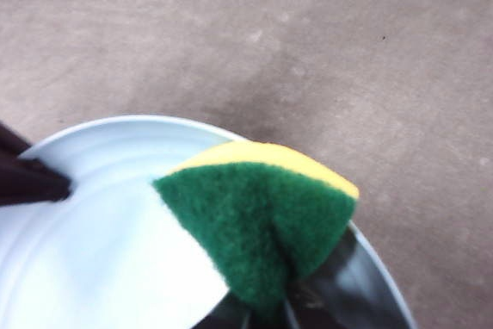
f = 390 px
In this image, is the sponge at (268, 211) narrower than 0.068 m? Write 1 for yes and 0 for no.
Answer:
1
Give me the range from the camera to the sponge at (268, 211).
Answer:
~4.3 in
